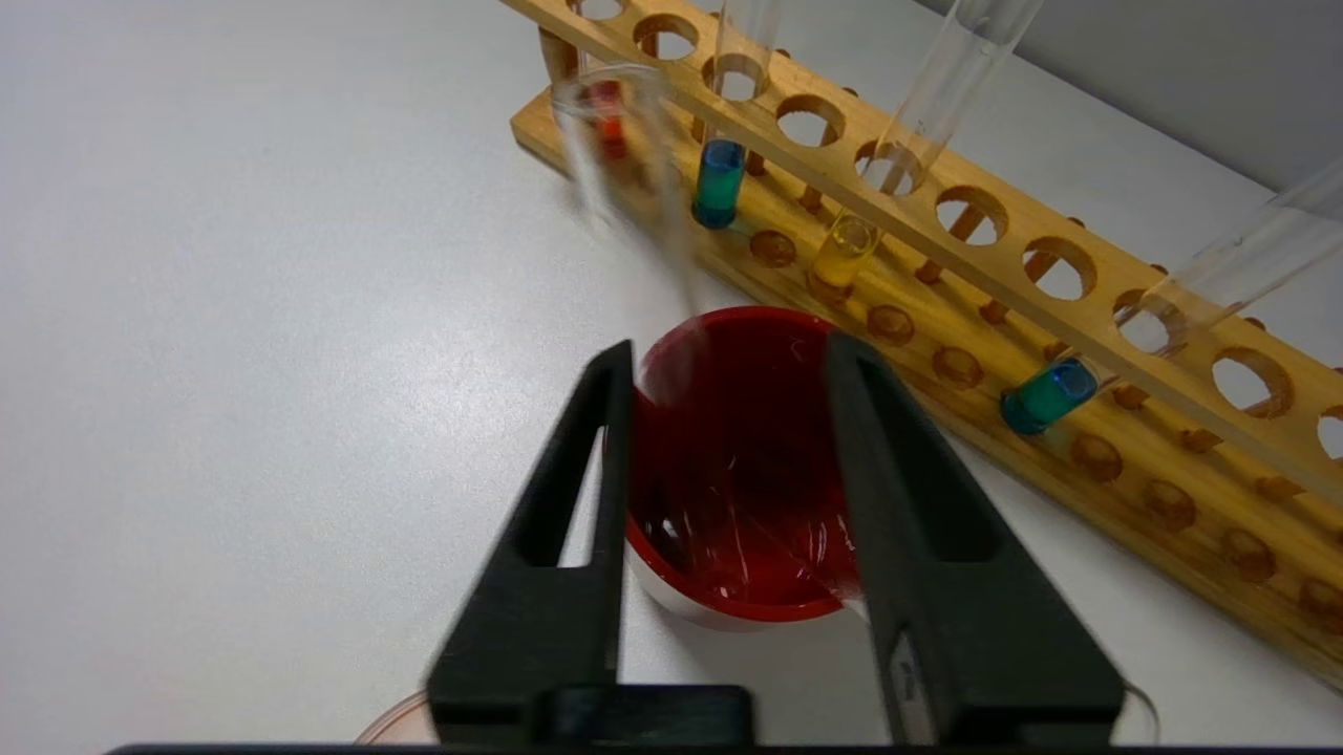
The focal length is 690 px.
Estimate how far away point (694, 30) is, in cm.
23.4
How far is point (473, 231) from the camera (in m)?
0.30
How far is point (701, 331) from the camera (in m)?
0.18
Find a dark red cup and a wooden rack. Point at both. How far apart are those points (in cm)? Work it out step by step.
Dark red cup: pixel (736, 471), depth ≈ 24.0 cm
Wooden rack: pixel (1154, 494), depth ≈ 25.4 cm
Difference across the image ≈ 15.9 cm
Depth difference = 25.4 - 24.0 = 1.4 cm
Total distance = sqrt(difference across the image^2 + depth difference^2) = sqrt(15.9^2 + 1.4^2) = 16.0 cm
